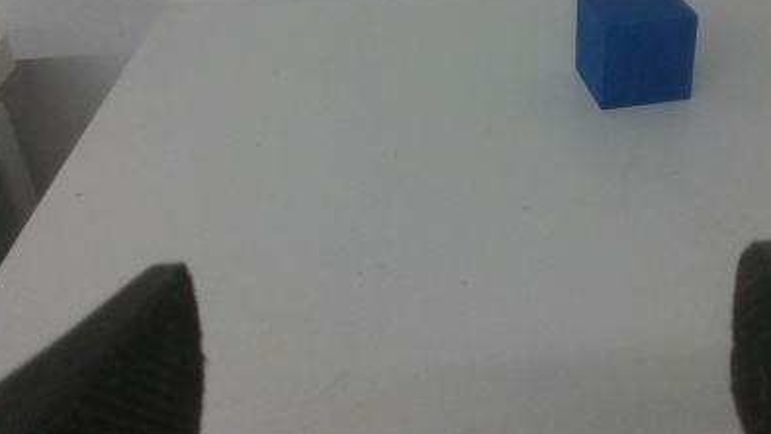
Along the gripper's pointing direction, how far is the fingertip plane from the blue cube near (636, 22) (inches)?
around 13.4 inches

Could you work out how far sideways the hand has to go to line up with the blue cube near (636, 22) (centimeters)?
right 9.6 centimeters

